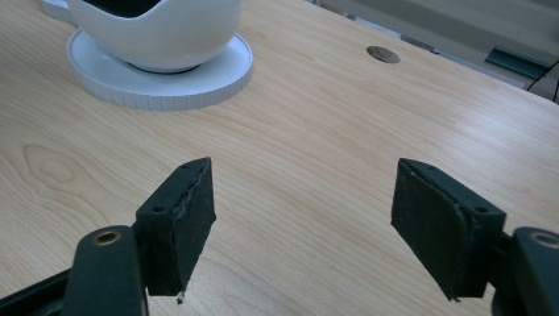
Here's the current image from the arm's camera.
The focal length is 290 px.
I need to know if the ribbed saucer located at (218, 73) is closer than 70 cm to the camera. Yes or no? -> Yes.
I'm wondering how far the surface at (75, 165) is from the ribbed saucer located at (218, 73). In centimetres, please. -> 13.9 cm.
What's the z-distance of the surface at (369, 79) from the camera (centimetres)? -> 34.3 cm.
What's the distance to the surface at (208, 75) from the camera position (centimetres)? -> 26.1 cm.
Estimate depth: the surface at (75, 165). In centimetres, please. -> 18.5 cm.
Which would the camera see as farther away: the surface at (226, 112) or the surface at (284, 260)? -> The surface at (226, 112).
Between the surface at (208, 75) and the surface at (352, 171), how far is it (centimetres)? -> 15.3 cm.
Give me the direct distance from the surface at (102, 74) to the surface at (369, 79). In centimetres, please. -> 27.8 cm.
